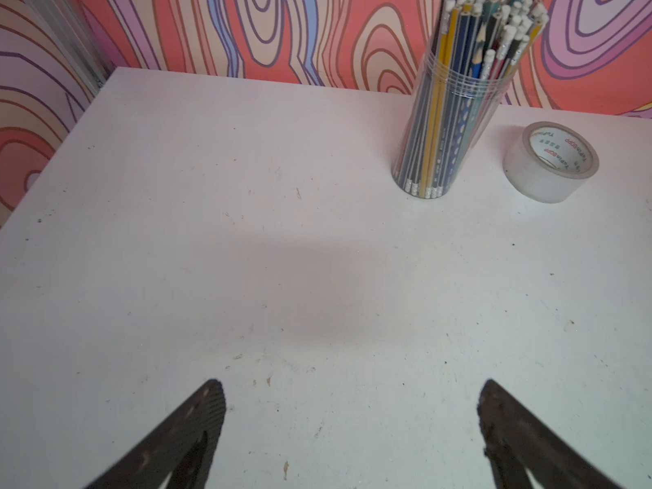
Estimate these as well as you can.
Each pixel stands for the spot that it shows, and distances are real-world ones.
The spot at <54, 454> lies at a distance from the spot at <199, 366> of about 0.110 metres.
Measured from the camera, the spot at <44, 180> is 0.346 metres away.
Checking the spot at <54, 454> against the spot at <391, 142>, the farther from the camera turns out to be the spot at <391, 142>.
